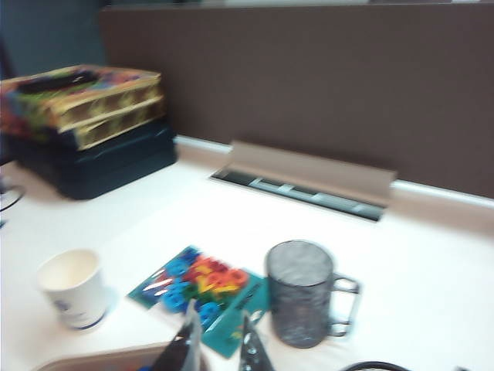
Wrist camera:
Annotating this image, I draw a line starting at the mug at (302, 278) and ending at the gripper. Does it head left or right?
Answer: left
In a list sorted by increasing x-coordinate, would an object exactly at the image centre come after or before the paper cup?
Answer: after
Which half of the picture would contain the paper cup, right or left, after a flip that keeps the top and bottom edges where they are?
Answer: right
